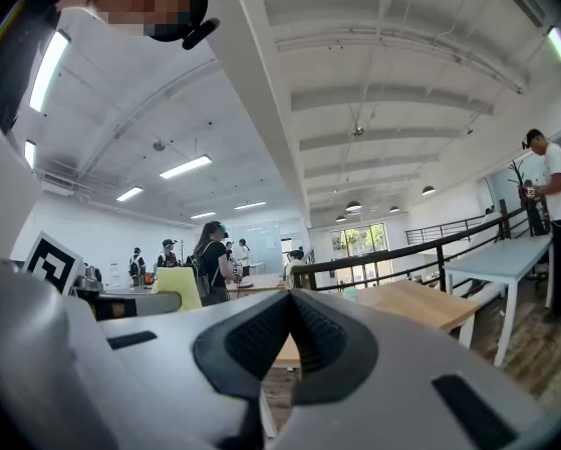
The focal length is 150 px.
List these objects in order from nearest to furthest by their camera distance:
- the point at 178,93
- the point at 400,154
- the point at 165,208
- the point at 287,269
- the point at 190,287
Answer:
1. the point at 190,287
2. the point at 287,269
3. the point at 178,93
4. the point at 400,154
5. the point at 165,208

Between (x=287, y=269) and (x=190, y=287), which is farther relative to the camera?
(x=287, y=269)

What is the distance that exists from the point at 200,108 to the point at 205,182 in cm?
296.3

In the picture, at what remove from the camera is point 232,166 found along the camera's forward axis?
13.628 ft

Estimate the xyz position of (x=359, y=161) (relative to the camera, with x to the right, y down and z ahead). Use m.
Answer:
(2.626, -2.115, 4.405)

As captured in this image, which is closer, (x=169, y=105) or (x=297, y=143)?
(x=169, y=105)

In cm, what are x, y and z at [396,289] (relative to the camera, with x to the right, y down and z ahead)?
(86.9, 50.2, 91.9)

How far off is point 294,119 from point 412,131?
331.4 centimetres

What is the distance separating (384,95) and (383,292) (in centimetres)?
313.3

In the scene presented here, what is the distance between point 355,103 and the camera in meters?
2.24

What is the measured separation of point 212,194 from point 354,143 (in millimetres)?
5376

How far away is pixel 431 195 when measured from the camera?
4.34 metres

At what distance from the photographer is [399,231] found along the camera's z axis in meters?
5.24

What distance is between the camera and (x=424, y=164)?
13.282 feet

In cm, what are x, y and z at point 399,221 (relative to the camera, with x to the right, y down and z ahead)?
(500.3, -10.1, 531.1)

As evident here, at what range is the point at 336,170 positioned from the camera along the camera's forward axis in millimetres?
4702

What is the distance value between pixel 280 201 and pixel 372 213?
396.3 cm

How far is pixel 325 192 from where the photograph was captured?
5.78 metres

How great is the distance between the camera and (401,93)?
5.605ft

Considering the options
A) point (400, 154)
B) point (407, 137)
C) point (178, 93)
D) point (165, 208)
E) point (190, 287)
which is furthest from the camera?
point (165, 208)

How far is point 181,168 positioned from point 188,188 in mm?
2947

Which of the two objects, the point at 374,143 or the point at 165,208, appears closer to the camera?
the point at 374,143

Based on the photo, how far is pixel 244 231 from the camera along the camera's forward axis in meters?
6.24
